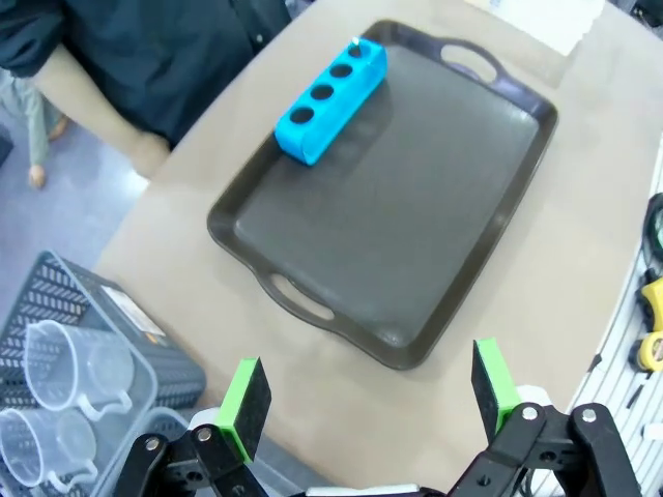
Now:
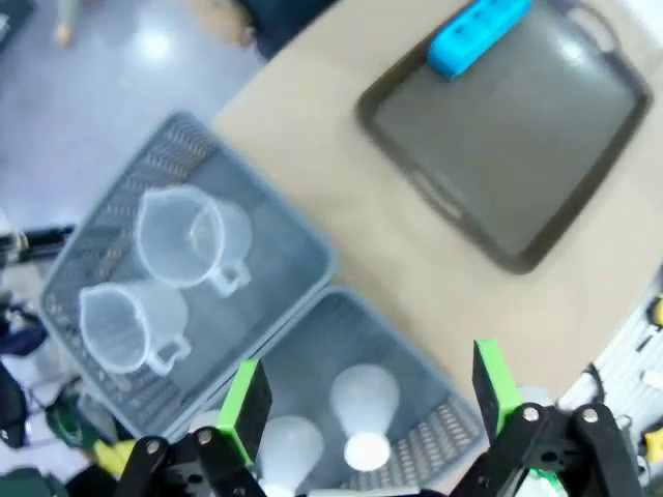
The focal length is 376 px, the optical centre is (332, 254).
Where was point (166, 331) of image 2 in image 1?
[65, 453]
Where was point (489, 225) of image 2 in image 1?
[370, 317]
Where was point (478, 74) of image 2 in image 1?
[335, 154]
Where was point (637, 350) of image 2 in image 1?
[628, 406]
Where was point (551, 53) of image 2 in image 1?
[421, 105]
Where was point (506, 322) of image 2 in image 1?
[417, 424]
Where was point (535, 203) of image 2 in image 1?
[424, 279]
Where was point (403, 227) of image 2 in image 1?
[274, 337]
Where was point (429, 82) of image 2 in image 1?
[284, 178]
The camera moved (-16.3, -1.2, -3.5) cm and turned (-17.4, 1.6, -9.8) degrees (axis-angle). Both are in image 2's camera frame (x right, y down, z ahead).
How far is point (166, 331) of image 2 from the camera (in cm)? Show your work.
Same point in image 1: (65, 453)
Lens distortion: too large to triangulate
Depth by eye ≈ 38.8 cm
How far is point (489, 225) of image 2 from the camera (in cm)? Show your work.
Same point in image 1: (370, 317)
Lens distortion: too large to triangulate
Depth by eye ≈ 42.9 cm
